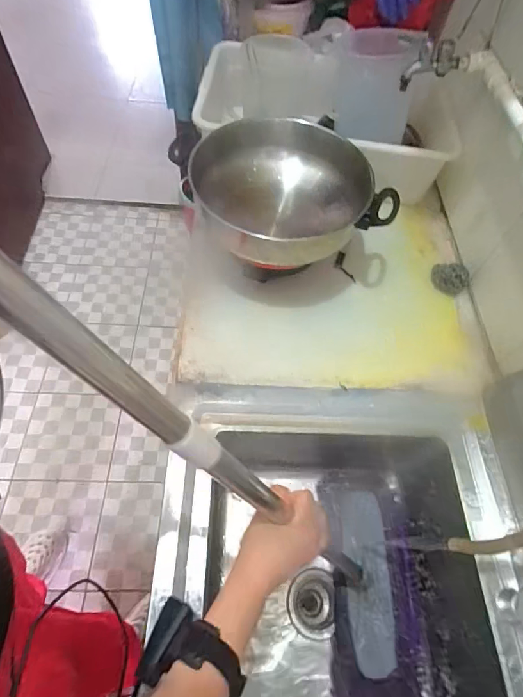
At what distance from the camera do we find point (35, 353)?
1.560 meters

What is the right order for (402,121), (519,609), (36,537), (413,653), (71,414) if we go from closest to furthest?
(519,609), (413,653), (402,121), (36,537), (71,414)

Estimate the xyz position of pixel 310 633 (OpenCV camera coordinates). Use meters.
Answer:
(0.091, 0.516, 0.790)

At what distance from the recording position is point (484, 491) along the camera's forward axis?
2.290ft

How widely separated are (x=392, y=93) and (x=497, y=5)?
24.2 centimetres

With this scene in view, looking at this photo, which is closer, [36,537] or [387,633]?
[387,633]

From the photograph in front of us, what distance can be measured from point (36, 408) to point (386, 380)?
125.3 cm

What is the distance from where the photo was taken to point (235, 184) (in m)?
0.814

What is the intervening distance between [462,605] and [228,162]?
0.924m

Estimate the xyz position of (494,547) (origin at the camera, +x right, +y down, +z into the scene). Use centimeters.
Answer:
(28.5, 24.0, 51.8)

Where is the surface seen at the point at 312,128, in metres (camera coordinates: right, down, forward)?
(0.106, -0.457, 0.819)

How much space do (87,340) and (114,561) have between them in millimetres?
1266

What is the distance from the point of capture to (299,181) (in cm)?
86.3

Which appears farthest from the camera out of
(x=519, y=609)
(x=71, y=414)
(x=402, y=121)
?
(x=71, y=414)

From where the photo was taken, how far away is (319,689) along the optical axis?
750 mm

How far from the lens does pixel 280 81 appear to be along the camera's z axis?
94.8 centimetres

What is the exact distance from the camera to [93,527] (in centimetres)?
131.9

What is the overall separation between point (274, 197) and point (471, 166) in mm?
437

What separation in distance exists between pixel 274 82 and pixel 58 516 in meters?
1.371

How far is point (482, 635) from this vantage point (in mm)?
699

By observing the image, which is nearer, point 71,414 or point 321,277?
point 321,277

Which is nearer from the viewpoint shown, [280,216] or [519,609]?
[519,609]

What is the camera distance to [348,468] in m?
0.906
